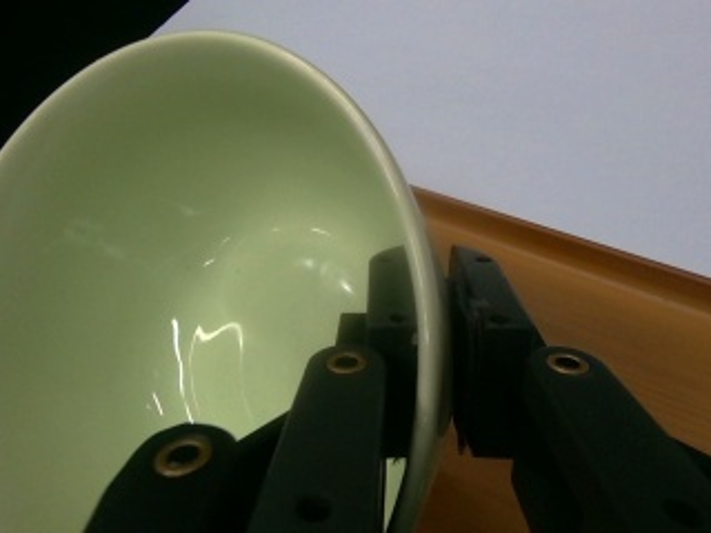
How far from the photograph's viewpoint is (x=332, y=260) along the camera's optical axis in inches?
6.64

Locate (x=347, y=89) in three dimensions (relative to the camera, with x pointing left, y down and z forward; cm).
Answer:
(0.5, -11.7, 32.0)

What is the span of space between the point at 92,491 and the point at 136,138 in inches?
4.62

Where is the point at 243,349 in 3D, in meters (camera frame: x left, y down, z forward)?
(0.040, 0.030, 0.178)

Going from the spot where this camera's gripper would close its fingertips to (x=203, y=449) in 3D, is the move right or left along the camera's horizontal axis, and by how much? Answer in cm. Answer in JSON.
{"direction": "left", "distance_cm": 3.3}

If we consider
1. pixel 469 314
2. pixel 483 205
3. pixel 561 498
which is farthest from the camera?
pixel 483 205

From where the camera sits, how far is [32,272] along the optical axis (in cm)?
17.0

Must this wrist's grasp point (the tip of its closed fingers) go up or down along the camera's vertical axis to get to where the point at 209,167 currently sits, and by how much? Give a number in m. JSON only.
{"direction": "up", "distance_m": 0.041}

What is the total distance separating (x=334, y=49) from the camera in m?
0.354

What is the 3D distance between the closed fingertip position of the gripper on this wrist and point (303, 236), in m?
0.072

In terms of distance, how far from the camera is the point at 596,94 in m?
0.248

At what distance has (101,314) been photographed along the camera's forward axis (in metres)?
0.180

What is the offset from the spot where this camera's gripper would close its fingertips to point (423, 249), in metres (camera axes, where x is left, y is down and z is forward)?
(0.003, -0.009, -0.030)

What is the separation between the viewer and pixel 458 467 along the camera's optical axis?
0.555 feet

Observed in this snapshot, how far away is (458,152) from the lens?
0.842ft

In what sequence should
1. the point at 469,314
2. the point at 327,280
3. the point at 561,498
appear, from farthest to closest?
1. the point at 327,280
2. the point at 469,314
3. the point at 561,498

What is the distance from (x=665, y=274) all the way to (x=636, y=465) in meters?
0.153

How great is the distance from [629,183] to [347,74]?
199 mm

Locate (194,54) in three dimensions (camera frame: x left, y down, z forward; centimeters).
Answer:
(4.1, -5.4, 12.4)

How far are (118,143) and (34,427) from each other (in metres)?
0.098

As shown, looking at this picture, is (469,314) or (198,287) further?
(198,287)

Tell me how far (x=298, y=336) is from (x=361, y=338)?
8.8 cm

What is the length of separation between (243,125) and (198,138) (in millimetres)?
20

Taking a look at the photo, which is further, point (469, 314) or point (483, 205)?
point (483, 205)

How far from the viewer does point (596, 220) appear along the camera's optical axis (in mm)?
207

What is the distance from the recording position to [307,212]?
170 millimetres

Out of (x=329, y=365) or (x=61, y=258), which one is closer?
(x=329, y=365)
